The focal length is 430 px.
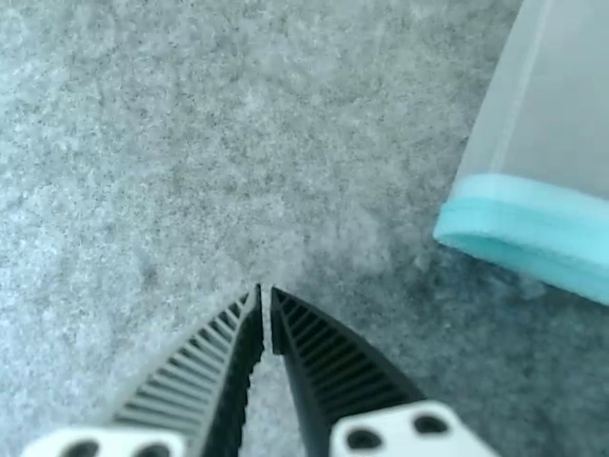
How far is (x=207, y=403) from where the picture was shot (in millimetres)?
85

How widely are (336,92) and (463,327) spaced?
0.099m

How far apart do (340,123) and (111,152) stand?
101 millimetres

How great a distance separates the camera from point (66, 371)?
18.0 cm

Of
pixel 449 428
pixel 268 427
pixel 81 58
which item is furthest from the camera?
pixel 81 58

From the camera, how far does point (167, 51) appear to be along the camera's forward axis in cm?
18.9

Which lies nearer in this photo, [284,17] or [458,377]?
[458,377]

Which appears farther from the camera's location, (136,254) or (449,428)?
(136,254)

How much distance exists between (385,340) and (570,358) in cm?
5.8

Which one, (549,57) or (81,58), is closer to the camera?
(549,57)

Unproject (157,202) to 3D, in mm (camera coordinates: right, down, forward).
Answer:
(-61, -12, 180)

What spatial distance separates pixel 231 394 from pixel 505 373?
0.096 metres

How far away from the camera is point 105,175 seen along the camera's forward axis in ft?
0.616

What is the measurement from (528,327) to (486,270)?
22 millimetres

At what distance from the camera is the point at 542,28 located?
0.145 m

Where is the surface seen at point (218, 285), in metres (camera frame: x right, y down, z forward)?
(-0.034, 0.021, 0.170)

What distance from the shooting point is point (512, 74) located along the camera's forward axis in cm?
14.9

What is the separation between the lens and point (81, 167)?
0.191 m

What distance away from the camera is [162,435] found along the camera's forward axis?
0.073m

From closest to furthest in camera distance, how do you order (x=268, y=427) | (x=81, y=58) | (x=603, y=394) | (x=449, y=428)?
(x=449, y=428), (x=603, y=394), (x=268, y=427), (x=81, y=58)

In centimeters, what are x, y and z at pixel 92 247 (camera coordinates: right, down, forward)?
(-9.0, 0.7, 18.5)

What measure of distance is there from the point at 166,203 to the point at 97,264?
0.131ft

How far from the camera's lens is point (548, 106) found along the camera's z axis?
14.2cm
